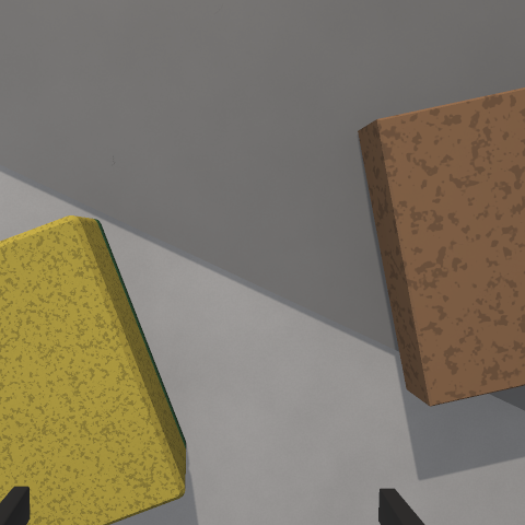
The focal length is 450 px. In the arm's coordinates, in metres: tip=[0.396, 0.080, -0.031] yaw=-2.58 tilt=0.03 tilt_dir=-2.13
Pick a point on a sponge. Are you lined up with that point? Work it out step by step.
Sponge: at (46, 376)
Spot straight below the gripper: (199, 416)
Error right in the picture ≈ -0.052 m
Error up in the picture ≈ 0.029 m
Picture right, in the arm's axes = (cos(yaw), sin(yaw)) = (cos(-2.58), sin(-2.58)) = (-0.846, -0.533)
Picture up, in the arm's axes = (-sin(yaw), cos(yaw)) = (0.533, -0.846)
Move = error right × picture right + error up × picture up = -0.052 × (-0.846, -0.533) + 0.029 × (0.533, -0.846) = (0.059, 0.003) m
Target = tip + move = (0.396, 0.080) + (0.059, 0.003) = (0.455, 0.083) m
Distance to move = √(0.059² + 0.003²) = 0.059 m
Lined up (within 0.02 m)? 0.059 ≥ 0.02, so no
